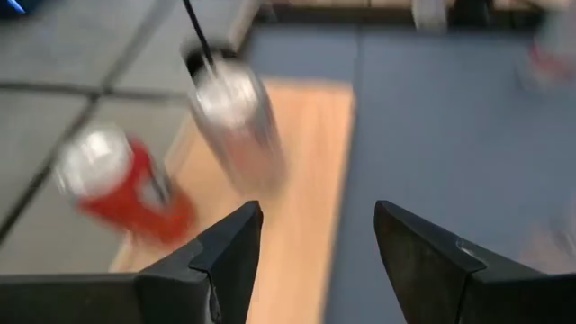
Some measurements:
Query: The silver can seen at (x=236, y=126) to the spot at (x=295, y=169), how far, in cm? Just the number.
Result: 11.6
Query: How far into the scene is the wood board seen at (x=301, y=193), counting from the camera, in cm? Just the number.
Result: 30.4
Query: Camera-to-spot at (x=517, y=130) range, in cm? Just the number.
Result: 38.0
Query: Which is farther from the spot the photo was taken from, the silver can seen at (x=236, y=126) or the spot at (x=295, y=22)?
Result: spot at (x=295, y=22)
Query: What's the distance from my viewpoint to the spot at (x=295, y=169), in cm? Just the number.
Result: 32.1
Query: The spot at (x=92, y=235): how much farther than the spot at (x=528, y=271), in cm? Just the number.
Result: 112.8
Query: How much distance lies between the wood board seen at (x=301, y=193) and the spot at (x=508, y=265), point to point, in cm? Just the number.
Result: 24.6
